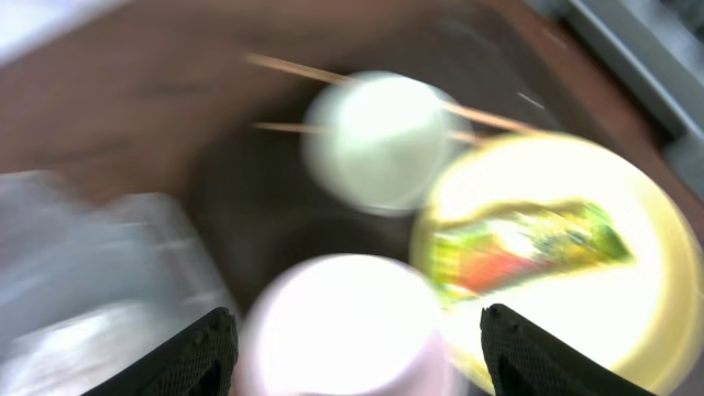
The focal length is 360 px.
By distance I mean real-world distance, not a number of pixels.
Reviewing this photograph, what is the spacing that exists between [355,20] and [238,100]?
12.1 cm

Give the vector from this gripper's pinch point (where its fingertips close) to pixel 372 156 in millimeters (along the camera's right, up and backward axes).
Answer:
(11, 57, -104)

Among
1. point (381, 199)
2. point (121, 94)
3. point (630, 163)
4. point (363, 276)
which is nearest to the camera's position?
point (381, 199)

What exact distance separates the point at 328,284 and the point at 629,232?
218 millimetres

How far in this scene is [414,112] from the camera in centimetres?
19.8

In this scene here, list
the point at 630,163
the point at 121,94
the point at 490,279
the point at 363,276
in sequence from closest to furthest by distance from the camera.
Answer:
the point at 363,276 < the point at 490,279 < the point at 630,163 < the point at 121,94

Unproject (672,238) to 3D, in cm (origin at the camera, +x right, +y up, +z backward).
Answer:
(21.5, -2.7, -23.9)

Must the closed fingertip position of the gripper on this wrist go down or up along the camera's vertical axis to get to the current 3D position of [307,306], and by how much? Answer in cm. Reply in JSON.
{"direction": "down", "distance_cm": 3.7}

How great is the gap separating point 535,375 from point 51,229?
1.103 feet

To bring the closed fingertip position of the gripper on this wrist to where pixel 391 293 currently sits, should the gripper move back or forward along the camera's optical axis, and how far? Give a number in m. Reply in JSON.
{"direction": "forward", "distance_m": 0.131}

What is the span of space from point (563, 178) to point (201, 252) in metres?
0.273

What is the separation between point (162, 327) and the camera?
0.807 ft

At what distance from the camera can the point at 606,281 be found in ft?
0.814

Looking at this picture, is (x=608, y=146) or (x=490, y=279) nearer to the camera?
(x=490, y=279)

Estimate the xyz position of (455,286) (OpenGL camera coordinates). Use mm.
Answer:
(70, -60, -246)

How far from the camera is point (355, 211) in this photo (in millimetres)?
266

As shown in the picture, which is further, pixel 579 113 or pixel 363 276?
pixel 579 113

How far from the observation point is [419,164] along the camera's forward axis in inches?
7.58

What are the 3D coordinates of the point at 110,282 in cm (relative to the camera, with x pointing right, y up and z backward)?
(-17.9, -6.1, -25.9)

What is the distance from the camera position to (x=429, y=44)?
0.969 ft

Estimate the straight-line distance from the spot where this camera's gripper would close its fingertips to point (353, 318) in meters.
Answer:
0.160

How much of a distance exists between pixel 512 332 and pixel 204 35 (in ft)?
1.083

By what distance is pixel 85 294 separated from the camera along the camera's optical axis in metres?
0.257

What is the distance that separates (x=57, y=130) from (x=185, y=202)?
0.432 ft

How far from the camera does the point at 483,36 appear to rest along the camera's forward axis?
0.295m

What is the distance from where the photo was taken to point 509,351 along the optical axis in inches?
2.75

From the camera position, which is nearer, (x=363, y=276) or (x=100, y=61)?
(x=363, y=276)
